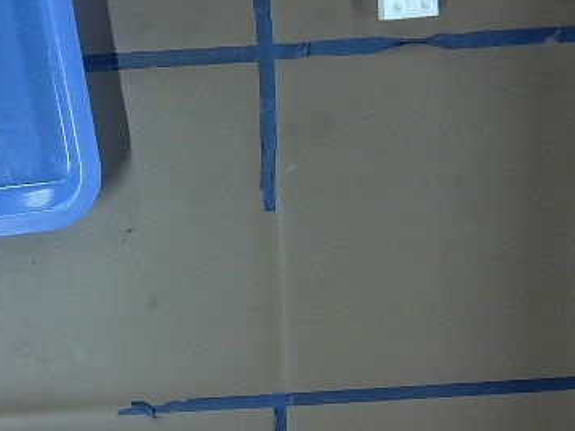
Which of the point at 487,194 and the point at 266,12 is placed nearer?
the point at 266,12

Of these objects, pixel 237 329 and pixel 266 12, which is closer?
pixel 266 12

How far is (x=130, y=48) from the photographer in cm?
44.9

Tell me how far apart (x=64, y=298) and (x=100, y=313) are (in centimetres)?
2.5

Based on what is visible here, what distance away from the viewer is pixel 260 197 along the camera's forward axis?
481 millimetres

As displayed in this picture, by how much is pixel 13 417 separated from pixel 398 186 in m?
0.31

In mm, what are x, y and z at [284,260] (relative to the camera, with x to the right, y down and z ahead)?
(-2, 30, 495)

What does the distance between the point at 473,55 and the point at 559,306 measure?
0.18 meters

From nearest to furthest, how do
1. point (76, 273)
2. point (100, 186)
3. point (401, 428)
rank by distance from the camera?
point (100, 186) → point (76, 273) → point (401, 428)

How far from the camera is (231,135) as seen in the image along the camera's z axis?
1.537 ft

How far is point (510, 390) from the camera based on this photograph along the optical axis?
533 mm

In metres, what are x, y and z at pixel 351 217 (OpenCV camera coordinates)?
(0.042, 0.001, 0.489)

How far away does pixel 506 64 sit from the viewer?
0.47 m

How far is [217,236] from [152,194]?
0.05 metres

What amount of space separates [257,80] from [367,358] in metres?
0.20

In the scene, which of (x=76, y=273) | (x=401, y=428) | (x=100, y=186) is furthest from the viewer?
(x=401, y=428)

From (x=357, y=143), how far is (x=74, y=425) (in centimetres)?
27.7

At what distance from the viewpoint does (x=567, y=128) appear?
0.48 meters

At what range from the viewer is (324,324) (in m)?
0.51

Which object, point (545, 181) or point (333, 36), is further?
point (545, 181)

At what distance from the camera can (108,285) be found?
0.49 m

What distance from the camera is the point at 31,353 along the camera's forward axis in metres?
0.50

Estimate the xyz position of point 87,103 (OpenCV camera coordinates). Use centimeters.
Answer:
(-11.6, -6.5, 42.6)
